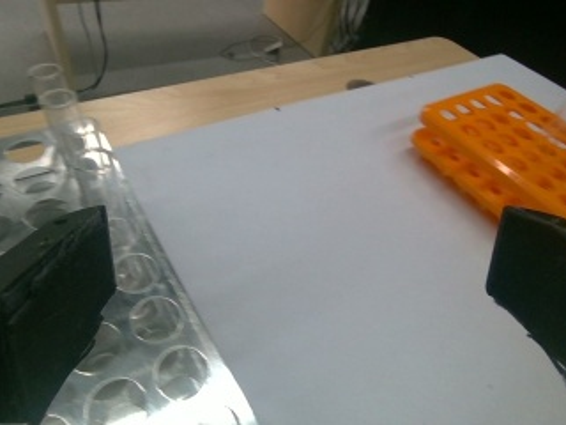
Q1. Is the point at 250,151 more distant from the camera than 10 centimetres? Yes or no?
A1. yes

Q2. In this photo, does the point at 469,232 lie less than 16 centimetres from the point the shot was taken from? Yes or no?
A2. no

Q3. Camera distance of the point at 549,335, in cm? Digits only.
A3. 8.1

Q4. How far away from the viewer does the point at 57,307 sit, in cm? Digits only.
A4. 6.6

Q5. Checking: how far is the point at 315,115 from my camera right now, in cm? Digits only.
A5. 38.7

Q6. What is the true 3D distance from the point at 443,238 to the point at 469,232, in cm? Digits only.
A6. 2.7

